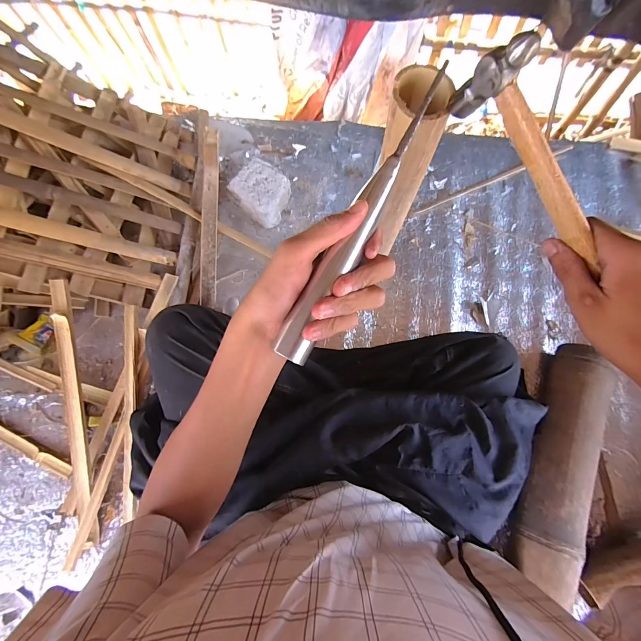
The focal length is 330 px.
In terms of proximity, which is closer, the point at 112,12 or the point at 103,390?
the point at 103,390

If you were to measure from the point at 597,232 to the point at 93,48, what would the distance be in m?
2.14

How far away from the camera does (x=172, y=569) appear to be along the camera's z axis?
0.28 m

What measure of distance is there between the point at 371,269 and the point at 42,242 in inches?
28.41

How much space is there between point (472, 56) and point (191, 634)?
5.882 ft

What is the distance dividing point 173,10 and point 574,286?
5.636ft

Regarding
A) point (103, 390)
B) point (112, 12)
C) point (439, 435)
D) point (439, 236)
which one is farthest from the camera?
point (112, 12)

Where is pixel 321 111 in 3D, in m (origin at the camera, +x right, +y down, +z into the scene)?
(0.006, -0.879, 1.371)

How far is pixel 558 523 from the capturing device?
565mm

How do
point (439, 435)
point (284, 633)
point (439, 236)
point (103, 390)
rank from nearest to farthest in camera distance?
point (284, 633) < point (439, 435) < point (103, 390) < point (439, 236)

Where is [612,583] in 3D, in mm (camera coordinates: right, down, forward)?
(486, 437, 543)

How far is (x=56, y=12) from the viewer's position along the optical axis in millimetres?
1344

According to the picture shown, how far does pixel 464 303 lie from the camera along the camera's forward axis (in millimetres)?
779

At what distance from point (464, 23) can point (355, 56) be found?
0.42 metres

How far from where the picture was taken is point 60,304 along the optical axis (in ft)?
2.14

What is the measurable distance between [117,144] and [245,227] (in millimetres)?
338

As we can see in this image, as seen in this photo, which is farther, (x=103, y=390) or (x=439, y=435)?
(x=103, y=390)

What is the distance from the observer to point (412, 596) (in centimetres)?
22.5

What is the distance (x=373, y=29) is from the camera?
3.471 ft

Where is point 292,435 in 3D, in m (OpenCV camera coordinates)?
(-0.044, 0.178, 0.507)

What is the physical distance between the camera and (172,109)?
1.56 m

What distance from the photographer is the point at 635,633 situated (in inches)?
11.25

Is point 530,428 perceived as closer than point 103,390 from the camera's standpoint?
Yes
